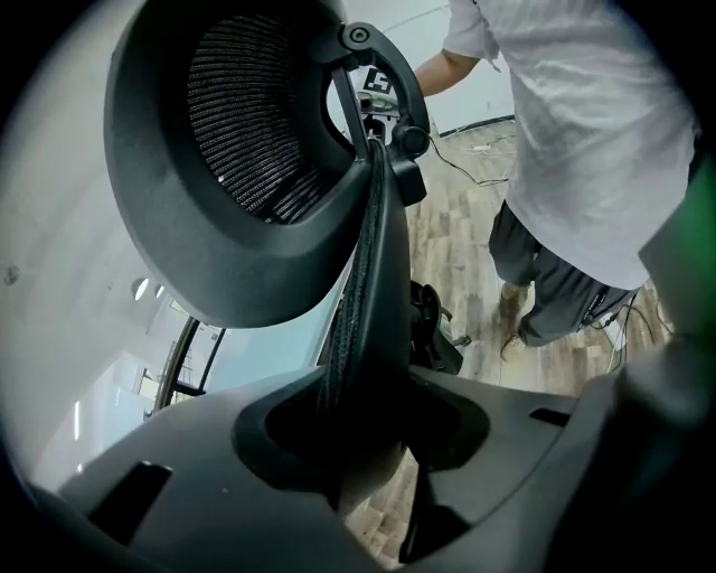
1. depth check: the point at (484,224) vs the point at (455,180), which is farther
The point at (455,180).
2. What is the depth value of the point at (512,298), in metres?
Roughly 0.89 metres.
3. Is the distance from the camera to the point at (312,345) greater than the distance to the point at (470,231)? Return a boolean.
False
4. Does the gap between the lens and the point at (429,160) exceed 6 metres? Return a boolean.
False
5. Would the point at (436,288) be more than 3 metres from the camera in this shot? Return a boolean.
False
